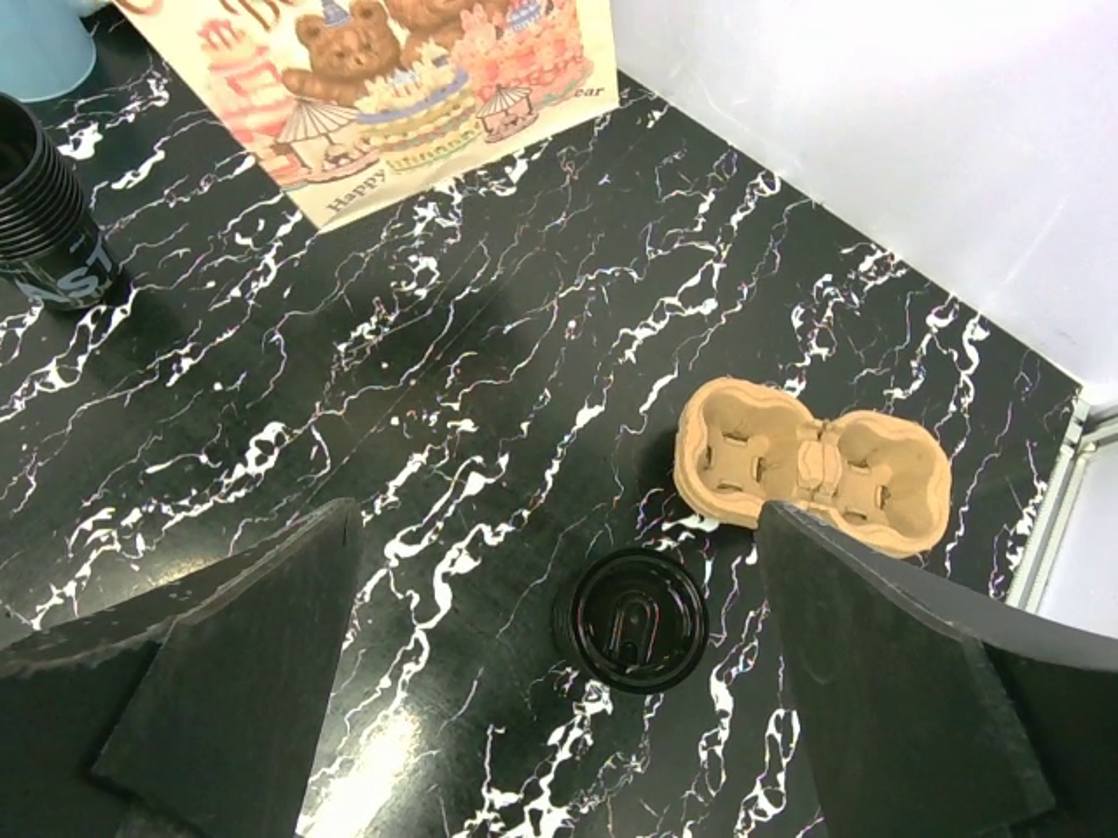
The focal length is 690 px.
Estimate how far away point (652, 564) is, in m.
0.442
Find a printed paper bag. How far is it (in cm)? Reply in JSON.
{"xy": [362, 100], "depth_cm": 35.1}
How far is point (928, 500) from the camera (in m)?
0.525
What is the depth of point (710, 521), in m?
0.558
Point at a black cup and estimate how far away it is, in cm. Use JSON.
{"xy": [631, 620], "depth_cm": 44.0}
